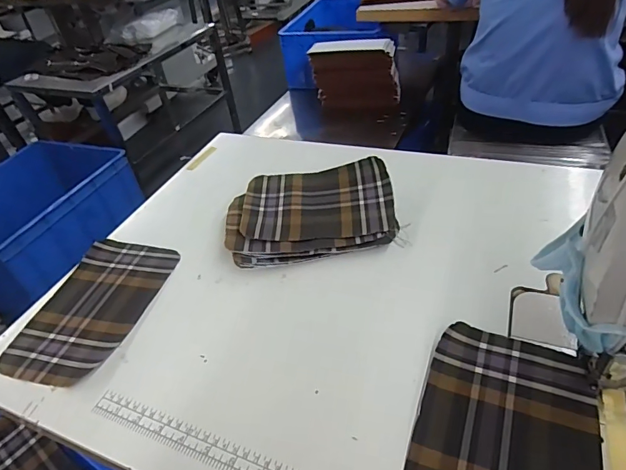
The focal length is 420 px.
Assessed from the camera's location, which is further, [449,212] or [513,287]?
[449,212]

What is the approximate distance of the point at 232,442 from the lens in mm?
352

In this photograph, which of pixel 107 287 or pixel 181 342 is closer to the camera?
pixel 181 342

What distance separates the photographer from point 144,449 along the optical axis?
1.169 feet

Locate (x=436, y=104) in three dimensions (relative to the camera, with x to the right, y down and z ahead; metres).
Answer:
(0.479, -0.509, 1.624)

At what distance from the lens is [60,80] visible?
1.71m

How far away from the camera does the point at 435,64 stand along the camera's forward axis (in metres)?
1.59

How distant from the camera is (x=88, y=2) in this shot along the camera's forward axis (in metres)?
2.36

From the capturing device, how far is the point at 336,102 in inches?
54.09

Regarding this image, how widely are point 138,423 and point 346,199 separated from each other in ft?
1.14

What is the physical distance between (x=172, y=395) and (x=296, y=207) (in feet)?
0.91

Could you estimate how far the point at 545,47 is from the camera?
35.89 inches

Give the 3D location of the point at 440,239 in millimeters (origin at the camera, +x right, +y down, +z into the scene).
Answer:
(153, 6, 504)

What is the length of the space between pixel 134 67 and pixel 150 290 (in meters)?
1.42

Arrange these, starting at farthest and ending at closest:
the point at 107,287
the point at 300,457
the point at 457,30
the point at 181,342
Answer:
the point at 457,30 > the point at 107,287 > the point at 181,342 > the point at 300,457

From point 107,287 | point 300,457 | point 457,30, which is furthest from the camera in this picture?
point 457,30

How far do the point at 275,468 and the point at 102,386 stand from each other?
194mm

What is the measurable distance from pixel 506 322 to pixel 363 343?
0.14 metres

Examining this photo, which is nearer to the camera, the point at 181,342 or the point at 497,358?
the point at 497,358

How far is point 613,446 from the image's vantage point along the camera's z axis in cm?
31.4

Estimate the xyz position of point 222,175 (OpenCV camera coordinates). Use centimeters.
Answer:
(-14.4, -9.4, 66.2)

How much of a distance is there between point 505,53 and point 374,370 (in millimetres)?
885

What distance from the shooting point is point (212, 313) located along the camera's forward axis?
46.1cm
